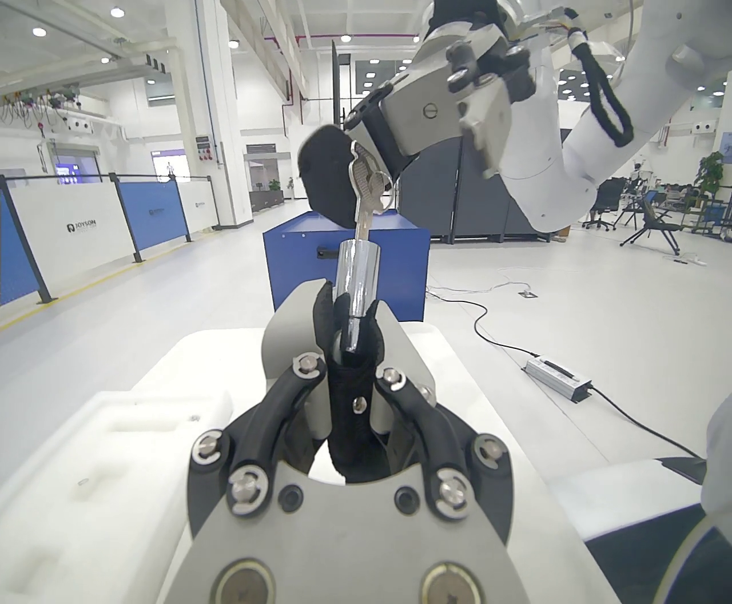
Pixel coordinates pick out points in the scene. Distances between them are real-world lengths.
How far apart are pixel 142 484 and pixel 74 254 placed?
3.910 m

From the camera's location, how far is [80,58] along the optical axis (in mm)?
4012

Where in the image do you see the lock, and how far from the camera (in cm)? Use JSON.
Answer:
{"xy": [355, 269], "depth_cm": 12.5}

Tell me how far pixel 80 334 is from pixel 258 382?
2318mm

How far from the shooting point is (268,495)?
5.8cm

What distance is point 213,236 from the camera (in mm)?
5427

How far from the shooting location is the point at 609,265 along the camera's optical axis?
3019mm

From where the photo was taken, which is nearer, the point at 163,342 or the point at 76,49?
the point at 163,342

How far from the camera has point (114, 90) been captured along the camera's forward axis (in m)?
4.837

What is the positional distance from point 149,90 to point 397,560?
7542 millimetres

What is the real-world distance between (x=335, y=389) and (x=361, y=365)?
14 mm

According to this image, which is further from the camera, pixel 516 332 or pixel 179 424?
pixel 516 332

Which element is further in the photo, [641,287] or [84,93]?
[84,93]

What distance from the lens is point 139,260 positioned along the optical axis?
3.746 metres

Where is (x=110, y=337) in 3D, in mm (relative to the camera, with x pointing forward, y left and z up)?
(1858, 1699, -212)

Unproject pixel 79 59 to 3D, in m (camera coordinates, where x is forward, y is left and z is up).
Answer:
(4.015, 4.634, 4.226)

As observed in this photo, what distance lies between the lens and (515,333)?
178.4 centimetres

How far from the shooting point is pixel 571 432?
41.15 inches
